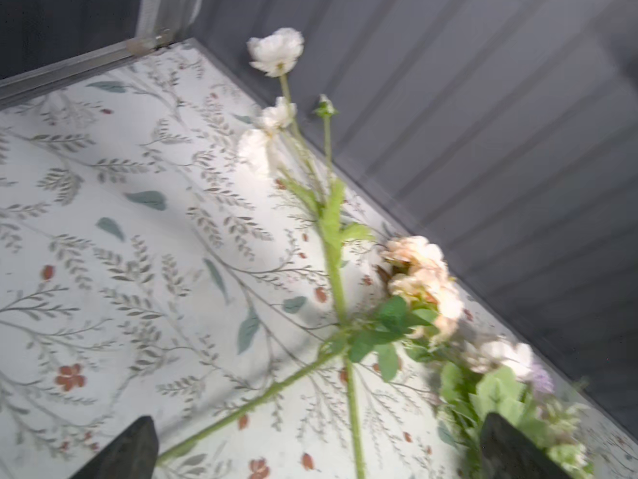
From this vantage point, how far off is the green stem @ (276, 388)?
24.9 cm.
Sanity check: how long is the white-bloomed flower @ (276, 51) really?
6.0 cm.
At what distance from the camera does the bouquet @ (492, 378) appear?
28.8 cm.
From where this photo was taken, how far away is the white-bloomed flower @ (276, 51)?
34.6 cm.
